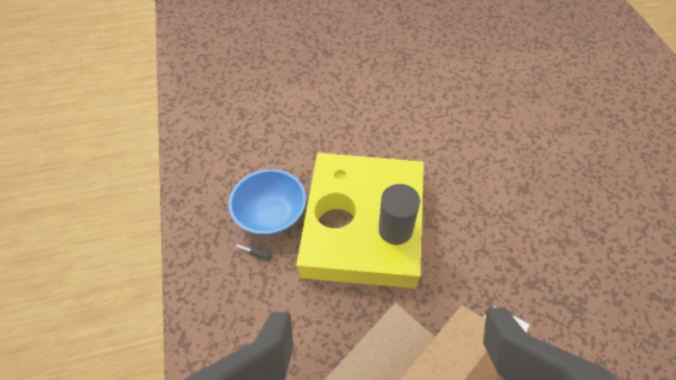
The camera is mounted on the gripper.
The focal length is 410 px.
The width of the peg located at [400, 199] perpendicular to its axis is 3.6 cm.
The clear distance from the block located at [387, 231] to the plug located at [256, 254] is 3.4 cm.
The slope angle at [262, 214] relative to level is 0 degrees.
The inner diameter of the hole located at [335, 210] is 4.4 cm.
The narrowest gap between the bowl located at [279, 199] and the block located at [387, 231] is 0.4 cm.
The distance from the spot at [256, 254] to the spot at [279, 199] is 7.4 cm.
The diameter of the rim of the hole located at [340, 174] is 1.4 cm.
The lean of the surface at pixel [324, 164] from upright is 90 degrees.
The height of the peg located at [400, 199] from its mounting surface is 5.5 cm.
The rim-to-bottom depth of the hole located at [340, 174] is 0.7 cm.
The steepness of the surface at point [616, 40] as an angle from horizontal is 0 degrees.
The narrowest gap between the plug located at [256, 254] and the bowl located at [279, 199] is 1.4 cm.
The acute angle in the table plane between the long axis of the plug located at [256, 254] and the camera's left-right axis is 22 degrees.
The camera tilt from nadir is 34 degrees.
